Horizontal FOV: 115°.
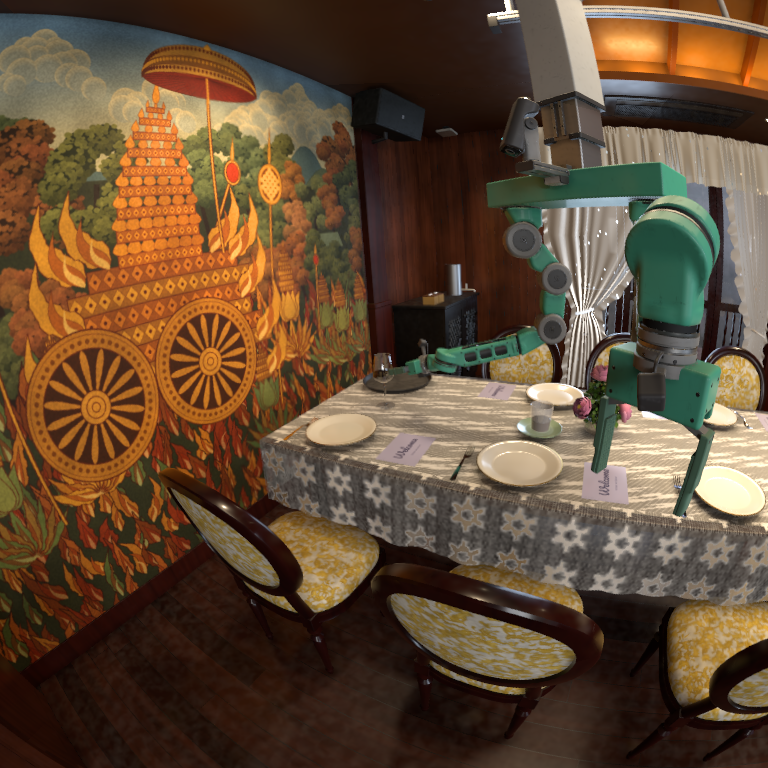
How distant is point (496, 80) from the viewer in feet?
6.686

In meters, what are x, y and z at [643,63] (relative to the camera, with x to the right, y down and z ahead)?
(1.899, -2.345, 1.624)

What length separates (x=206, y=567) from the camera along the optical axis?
1.696 meters

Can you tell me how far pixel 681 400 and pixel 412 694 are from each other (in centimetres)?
135.8

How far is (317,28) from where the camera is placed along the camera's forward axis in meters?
1.339

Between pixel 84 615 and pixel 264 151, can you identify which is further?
pixel 264 151

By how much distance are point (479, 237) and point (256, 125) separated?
2.640 m

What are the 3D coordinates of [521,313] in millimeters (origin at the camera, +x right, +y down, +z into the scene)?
(1429, -733, 3762)

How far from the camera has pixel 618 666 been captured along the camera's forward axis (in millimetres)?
982

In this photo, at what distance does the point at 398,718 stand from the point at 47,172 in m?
2.316

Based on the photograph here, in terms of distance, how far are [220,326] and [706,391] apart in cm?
187.5

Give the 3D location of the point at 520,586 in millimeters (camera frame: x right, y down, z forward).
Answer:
(405, 601, 978)

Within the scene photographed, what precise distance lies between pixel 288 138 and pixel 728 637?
9.731 feet

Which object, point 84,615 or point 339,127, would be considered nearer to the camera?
point 84,615

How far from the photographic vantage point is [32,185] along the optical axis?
824 millimetres

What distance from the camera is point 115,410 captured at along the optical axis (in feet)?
4.264

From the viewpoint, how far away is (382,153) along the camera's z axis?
283.1 centimetres

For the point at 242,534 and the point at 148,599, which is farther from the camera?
the point at 148,599

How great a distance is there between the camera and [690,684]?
521mm

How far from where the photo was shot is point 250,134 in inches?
65.83

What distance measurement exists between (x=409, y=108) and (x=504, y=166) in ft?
4.516

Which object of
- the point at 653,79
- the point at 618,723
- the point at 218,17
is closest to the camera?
the point at 618,723

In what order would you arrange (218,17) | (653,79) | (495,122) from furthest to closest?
(495,122)
(653,79)
(218,17)
